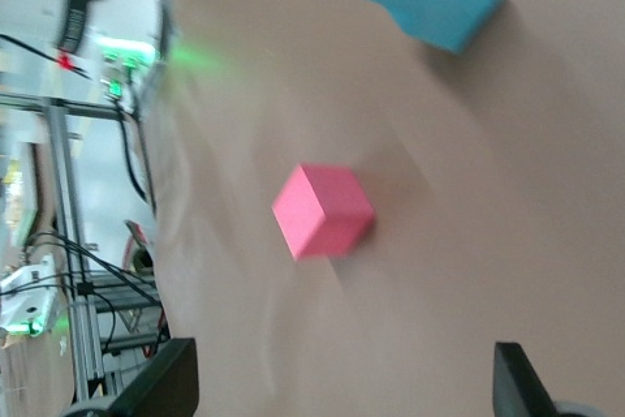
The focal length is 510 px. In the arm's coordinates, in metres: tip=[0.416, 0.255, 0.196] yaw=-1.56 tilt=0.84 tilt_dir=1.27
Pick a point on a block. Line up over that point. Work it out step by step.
Block: pixel (323, 211)
Going straight down, the gripper lands at: (610, 289)
Offset right in the image ≈ -0.198 m
Offset up in the image ≈ 0.053 m
Image right, in the arm's axes = (cos(yaw), sin(yaw)) = (cos(-1.56), sin(-1.56)) = (0.011, -1.000)
Image up, in the arm's axes = (-sin(yaw), cos(yaw)) = (1.000, 0.011)
Move = offset right × image right + offset up × image up = -0.198 × (0.011, -1.000) + 0.053 × (1.000, 0.011) = (0.051, 0.199) m
Target = tip + move = (0.416, 0.255) + (0.051, 0.199) = (0.467, 0.454) m
Length of the move = √(0.051² + 0.199²) = 0.205 m
Lined up before the move (within 0.02 m)? 0.205 ≥ 0.02, so no
